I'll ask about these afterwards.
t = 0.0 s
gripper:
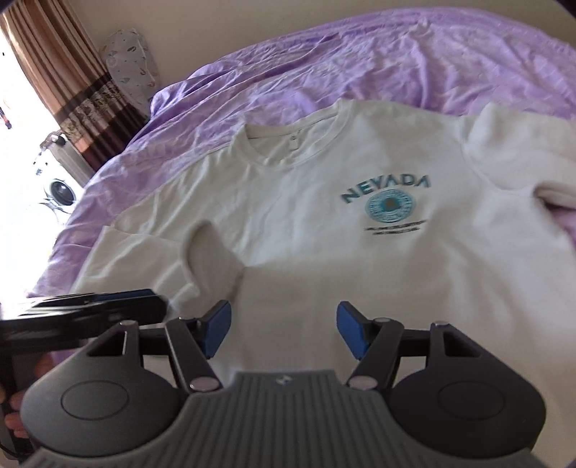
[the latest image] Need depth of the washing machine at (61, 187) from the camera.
Roughly 163.8 cm.

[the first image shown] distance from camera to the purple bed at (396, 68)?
Roughly 40.2 cm.

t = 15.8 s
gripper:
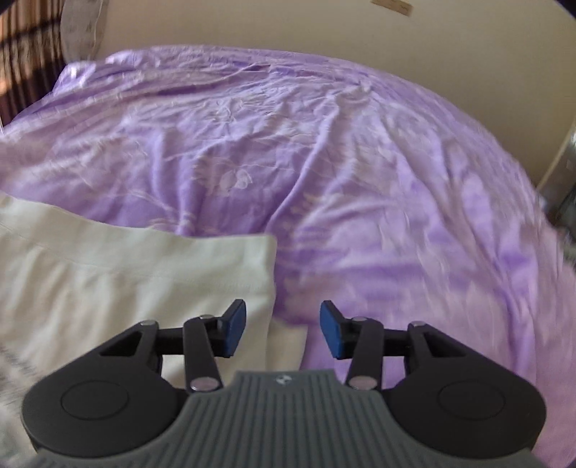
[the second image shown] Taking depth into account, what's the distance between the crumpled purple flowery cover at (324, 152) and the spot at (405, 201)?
Roughly 14.0 cm.

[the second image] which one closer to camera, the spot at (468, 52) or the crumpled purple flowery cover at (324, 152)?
The crumpled purple flowery cover at (324, 152).

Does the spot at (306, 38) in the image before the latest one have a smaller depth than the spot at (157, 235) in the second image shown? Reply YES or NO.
NO.

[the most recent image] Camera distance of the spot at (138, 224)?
Roughly 28.0 cm.

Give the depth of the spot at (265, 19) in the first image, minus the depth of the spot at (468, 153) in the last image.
83.2 cm.

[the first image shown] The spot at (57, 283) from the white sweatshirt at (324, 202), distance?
Roughly 45.0 cm.

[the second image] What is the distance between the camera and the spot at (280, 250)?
Roughly 29.4 cm.

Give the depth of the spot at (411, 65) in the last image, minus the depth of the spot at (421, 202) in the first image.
107.2 cm.

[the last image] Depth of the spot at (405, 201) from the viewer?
Roughly 33.7 cm.

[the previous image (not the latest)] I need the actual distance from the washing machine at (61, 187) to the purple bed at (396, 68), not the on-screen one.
Roughly 241.3 cm.

